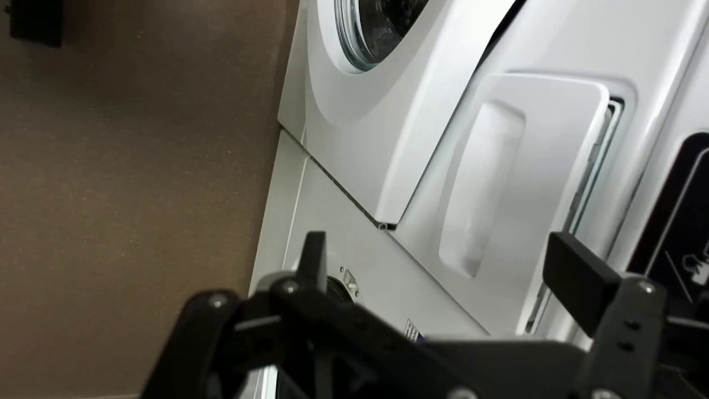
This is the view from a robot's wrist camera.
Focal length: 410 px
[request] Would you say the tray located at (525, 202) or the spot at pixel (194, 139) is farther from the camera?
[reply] The spot at pixel (194, 139).
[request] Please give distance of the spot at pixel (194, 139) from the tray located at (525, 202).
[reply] 69.9 centimeters.
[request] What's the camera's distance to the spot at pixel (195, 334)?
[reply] 9.4 centimeters.
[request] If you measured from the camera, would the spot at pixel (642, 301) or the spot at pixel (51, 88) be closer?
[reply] The spot at pixel (642, 301).
